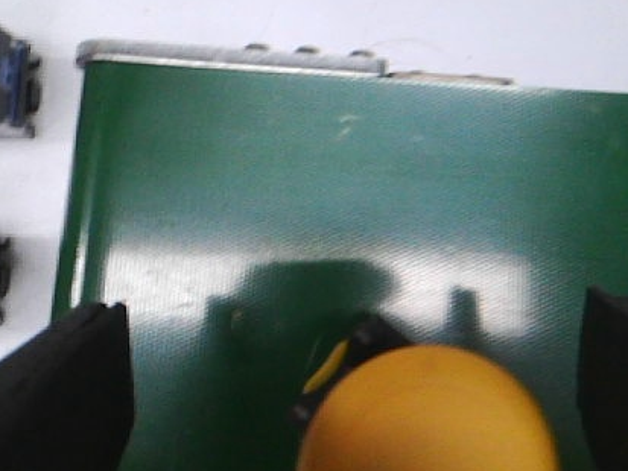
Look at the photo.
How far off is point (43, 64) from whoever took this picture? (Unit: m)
0.262 m
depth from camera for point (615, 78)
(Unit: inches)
10.1 in
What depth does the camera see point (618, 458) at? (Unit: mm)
103 mm
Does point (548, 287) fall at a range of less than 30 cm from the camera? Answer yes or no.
yes
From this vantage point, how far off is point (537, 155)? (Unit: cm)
18.6 cm
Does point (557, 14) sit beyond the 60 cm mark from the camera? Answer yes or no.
no
